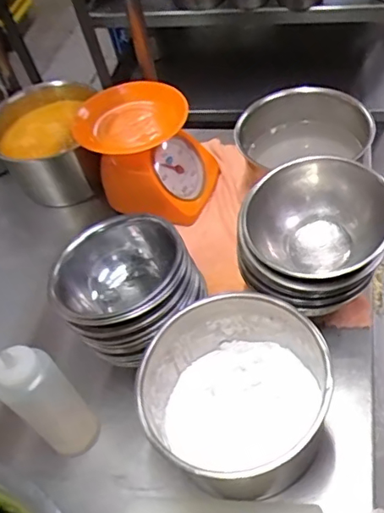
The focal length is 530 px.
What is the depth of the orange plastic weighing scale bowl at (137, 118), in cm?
79.1
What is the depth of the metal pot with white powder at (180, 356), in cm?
58.1
